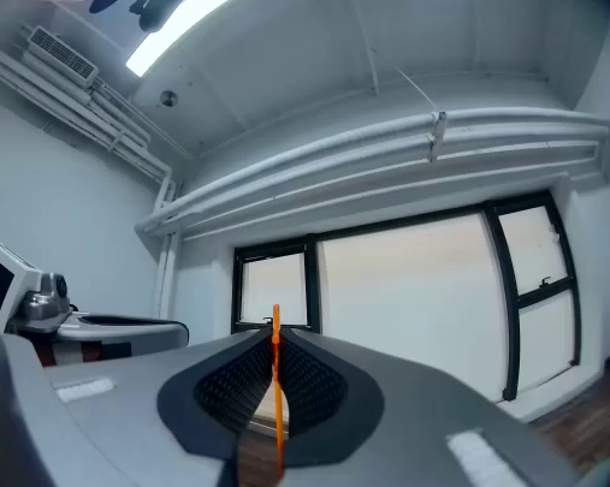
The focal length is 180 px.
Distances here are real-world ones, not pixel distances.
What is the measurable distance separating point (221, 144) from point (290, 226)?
165.6 centimetres

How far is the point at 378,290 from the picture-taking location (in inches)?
56.39

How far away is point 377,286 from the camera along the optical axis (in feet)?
4.74

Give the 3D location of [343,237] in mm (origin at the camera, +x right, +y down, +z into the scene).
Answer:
(354, -55, 1667)

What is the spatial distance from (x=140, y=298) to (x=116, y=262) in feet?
1.66

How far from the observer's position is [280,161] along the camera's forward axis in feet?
3.52

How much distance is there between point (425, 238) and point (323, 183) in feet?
3.17

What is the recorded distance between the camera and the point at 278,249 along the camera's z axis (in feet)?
5.89

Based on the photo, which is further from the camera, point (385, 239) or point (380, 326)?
point (385, 239)

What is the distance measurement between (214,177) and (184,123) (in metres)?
0.85

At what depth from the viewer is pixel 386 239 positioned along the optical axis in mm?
1526

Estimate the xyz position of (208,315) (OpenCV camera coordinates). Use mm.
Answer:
(-918, 706, 1539)

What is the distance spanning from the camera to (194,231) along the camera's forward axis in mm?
1901

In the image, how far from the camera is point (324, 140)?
991 mm

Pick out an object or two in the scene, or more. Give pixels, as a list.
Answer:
- stick (277, 402)

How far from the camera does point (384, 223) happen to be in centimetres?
153.7

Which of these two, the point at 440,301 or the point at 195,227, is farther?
the point at 195,227

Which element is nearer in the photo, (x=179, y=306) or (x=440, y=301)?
(x=440, y=301)
